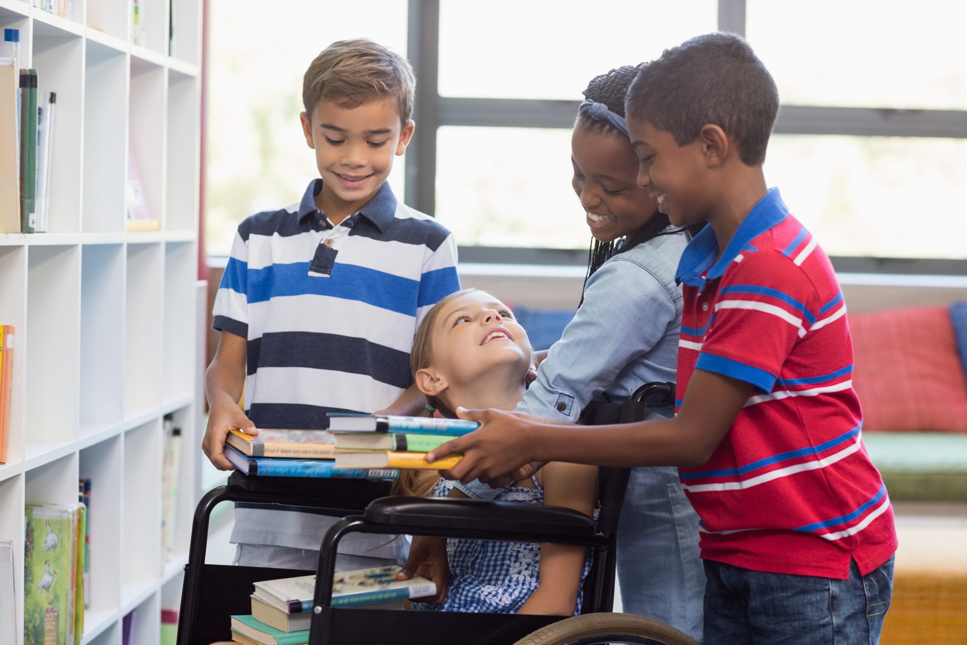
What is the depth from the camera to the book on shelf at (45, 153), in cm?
366.4
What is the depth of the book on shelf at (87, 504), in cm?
394.8
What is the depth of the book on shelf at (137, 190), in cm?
407.7
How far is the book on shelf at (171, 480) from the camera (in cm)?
422.4
